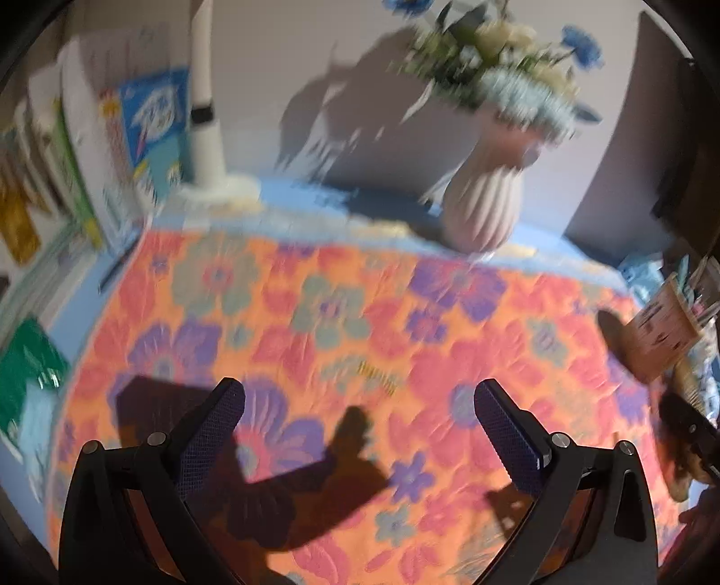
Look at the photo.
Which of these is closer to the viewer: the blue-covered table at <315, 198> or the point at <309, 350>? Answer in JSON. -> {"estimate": "point at <309, 350>"}
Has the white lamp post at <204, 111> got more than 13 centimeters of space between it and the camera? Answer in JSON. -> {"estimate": true}
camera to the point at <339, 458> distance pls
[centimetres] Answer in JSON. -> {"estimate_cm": 15.5}
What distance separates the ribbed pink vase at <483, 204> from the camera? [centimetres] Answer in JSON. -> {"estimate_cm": 24.9}
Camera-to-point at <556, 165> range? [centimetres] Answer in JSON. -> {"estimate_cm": 31.6}
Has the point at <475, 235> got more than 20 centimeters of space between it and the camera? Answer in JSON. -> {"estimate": true}
